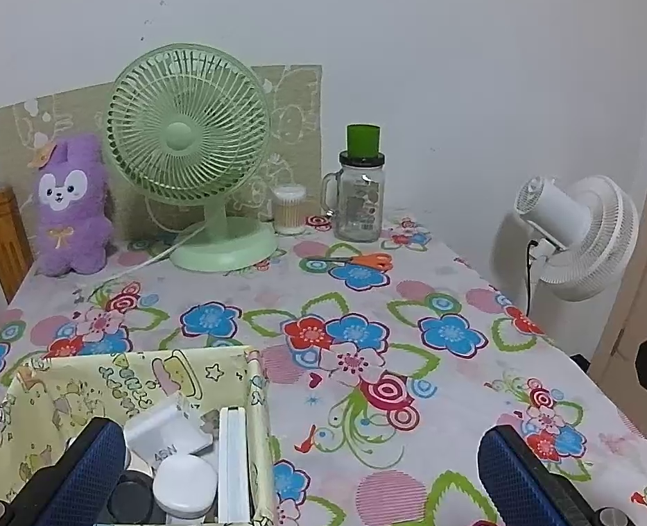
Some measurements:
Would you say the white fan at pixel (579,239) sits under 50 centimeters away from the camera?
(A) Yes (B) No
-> (B)
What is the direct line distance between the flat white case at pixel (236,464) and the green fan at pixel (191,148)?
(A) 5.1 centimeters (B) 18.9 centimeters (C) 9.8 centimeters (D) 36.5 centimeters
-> (D)
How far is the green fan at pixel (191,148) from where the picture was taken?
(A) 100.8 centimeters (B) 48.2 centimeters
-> (B)
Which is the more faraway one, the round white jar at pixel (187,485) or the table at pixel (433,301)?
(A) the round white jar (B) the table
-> (B)
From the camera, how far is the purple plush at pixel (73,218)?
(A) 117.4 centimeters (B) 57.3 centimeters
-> (B)
